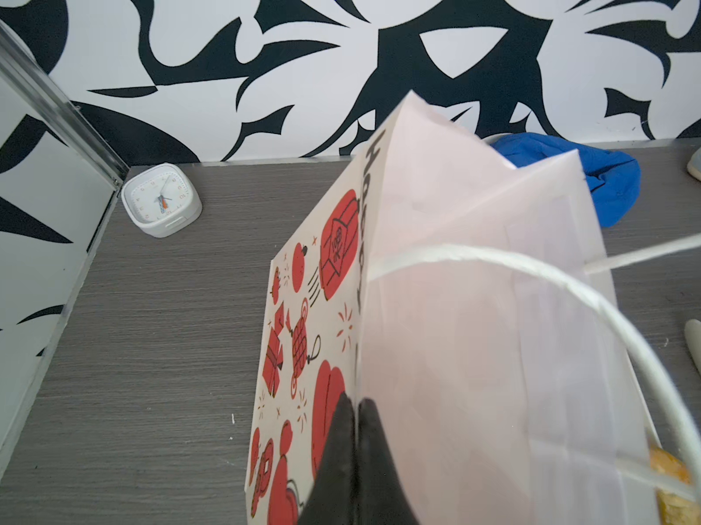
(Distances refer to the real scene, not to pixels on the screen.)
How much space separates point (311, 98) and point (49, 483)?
1.788 feet

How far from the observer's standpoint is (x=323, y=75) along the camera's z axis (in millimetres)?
425

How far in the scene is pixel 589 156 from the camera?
1.438 feet

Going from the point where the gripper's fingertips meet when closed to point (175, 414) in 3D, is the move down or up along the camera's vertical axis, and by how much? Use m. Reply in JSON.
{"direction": "down", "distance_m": 0.116}

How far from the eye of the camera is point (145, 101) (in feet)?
1.471

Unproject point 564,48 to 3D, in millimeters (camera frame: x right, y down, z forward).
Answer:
(303, -285, 402)

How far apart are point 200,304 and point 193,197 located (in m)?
0.153

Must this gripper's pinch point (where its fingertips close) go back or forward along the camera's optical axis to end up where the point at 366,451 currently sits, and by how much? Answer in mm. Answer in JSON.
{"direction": "back", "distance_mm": 21}

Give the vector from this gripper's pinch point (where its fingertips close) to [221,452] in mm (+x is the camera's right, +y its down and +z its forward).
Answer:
(-141, 146, 234)

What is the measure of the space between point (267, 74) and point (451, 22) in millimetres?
261

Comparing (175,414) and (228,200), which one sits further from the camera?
(228,200)

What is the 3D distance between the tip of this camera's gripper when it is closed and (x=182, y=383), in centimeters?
34.6

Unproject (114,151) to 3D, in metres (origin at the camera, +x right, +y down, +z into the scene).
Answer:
(-0.425, -0.189, 0.524)

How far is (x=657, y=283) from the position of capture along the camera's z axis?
39.3 cm

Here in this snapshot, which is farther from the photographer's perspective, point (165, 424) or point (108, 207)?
point (108, 207)

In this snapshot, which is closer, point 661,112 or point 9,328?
point 9,328

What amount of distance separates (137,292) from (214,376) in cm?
16.8

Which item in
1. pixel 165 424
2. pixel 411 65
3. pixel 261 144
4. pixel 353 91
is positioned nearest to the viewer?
pixel 165 424

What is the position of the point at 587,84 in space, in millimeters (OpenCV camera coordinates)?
(370, -261, 445)

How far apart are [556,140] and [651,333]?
29.0cm

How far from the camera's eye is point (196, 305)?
1.322 feet

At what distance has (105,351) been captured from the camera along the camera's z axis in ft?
1.251

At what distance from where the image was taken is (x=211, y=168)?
513 mm

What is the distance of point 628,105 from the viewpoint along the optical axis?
1.559ft

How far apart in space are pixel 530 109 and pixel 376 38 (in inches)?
11.19

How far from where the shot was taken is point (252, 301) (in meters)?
0.403

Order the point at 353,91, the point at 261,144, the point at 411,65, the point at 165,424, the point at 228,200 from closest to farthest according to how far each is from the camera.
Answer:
the point at 165,424
the point at 411,65
the point at 353,91
the point at 228,200
the point at 261,144
